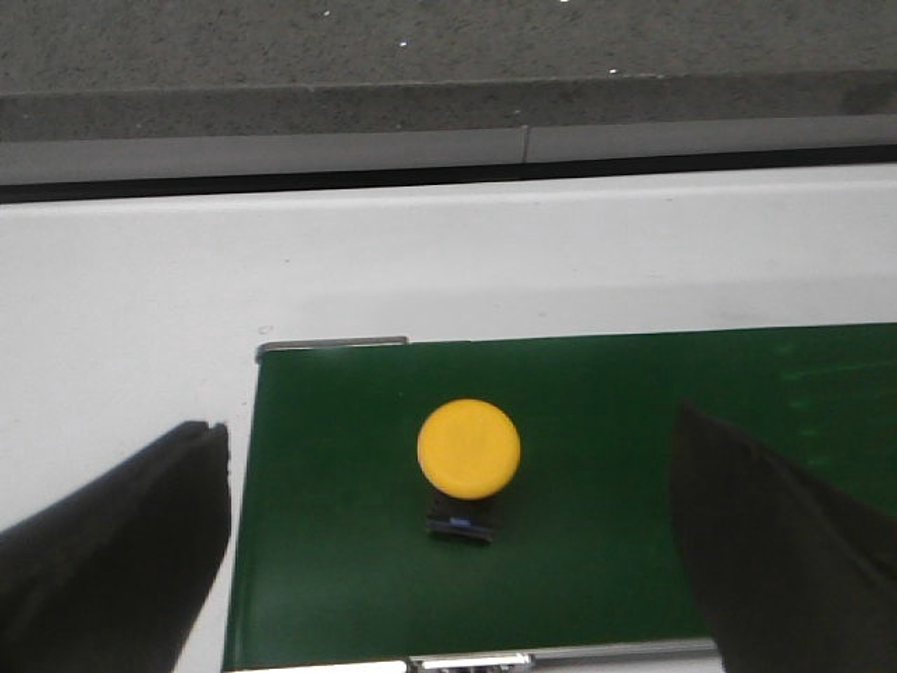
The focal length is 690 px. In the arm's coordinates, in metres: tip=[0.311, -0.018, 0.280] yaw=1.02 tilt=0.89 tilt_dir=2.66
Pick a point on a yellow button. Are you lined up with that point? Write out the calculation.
Yellow button: at (468, 440)
Going straight down, the gripper lands at: (467, 634)
Offset right in the image ≈ 0.001 m
Offset up in the image ≈ 0.062 m
Image right, in the arm's axes = (cos(yaw), sin(yaw)) = (cos(1.02), sin(1.02)) = (0.523, 0.852)
Image up, in the arm's axes = (-sin(yaw), cos(yaw)) = (-0.852, 0.523)
Move = offset right * image right + offset up * image up = 0.001 * (0.523, 0.852) + 0.062 * (-0.852, 0.523) = (-0.052, 0.033) m
Target = tip + move = (0.311, -0.018) + (-0.052, 0.033) = (0.259, 0.015) m
Distance to move = sqrt((-0.052)^2 + 0.033^2) = 0.062 m
Lined up (within 0.02 m)? 0.062 >= 0.02, so no
